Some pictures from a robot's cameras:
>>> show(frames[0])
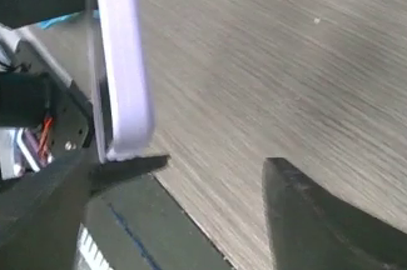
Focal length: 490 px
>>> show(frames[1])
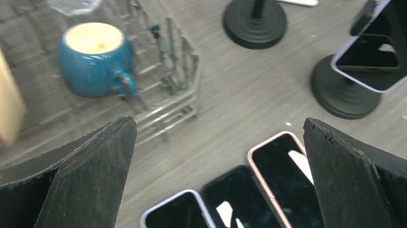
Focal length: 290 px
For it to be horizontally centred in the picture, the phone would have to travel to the left.
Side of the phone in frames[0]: left.
